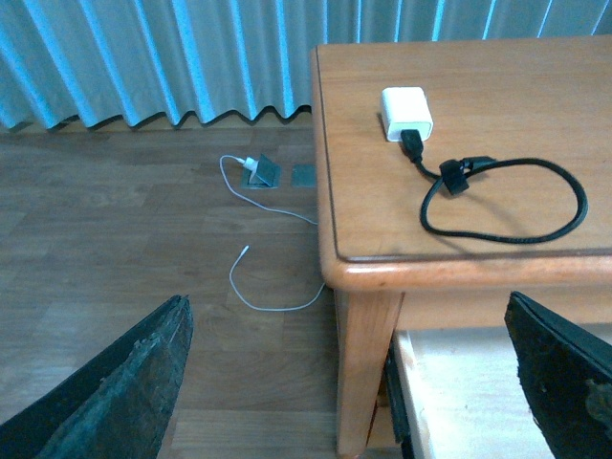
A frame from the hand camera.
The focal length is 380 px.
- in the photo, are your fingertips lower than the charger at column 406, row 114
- Yes.
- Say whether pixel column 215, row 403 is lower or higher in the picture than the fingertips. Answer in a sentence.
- Pixel column 215, row 403 is lower in the picture.
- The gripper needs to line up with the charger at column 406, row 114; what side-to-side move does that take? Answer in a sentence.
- The lateral shift required before the jaws line up with the charger at column 406, row 114 is 3.1 inches right.
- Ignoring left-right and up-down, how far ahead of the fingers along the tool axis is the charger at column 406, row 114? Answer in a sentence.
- The gripper's remaining advance to be level with the charger at column 406, row 114 is 10.0 inches.
